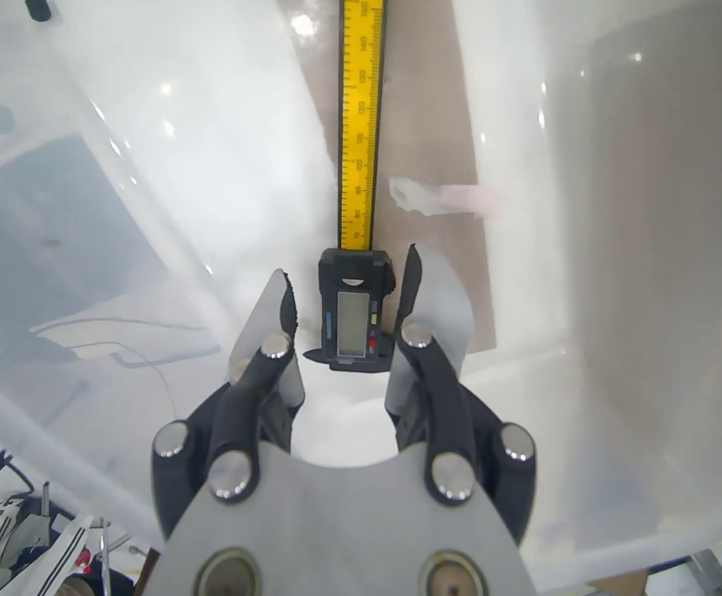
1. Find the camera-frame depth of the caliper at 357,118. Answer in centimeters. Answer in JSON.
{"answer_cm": 10.2}
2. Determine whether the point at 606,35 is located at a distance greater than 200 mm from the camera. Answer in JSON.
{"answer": false}
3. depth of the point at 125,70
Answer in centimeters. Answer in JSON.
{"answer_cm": 9.9}
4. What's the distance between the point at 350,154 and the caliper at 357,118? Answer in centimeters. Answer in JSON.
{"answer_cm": 1.3}
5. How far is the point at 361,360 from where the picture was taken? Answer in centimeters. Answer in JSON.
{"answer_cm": 13.5}
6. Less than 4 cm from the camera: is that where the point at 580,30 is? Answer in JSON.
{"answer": false}
